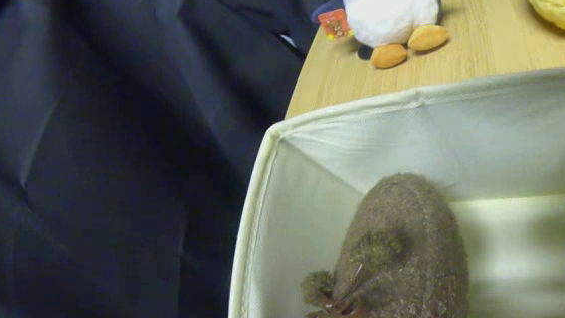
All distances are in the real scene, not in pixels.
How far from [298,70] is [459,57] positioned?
0.595 m

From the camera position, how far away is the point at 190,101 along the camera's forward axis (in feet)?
2.606

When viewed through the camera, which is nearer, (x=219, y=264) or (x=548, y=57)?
(x=548, y=57)

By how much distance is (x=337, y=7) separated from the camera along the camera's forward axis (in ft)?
1.296

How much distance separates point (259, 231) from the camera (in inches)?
7.33

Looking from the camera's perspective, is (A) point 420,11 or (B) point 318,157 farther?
(A) point 420,11

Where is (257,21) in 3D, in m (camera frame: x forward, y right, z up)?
(0.802, -0.099, 0.402)

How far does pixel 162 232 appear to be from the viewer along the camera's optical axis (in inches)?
27.10

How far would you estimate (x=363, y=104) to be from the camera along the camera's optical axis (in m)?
0.161

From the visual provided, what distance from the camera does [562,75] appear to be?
0.093m

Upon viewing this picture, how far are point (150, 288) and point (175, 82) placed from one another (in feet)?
1.694

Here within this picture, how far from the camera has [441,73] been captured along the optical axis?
13.89 inches

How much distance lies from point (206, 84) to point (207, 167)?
0.227 m

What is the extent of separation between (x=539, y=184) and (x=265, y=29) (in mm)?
800

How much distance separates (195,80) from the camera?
77.3cm

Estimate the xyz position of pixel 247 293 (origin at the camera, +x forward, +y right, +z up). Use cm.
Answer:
(17.1, -2.5, -8.2)

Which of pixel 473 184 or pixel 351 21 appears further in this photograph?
pixel 351 21

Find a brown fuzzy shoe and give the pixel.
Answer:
[398, 271]
